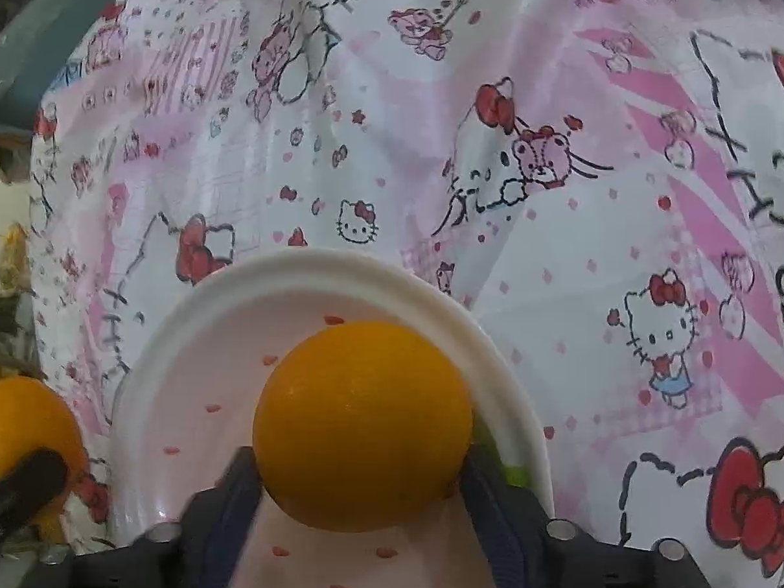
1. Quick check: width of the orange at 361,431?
Around 6.2 centimetres across.
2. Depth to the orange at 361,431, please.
9.8 centimetres, roughly.
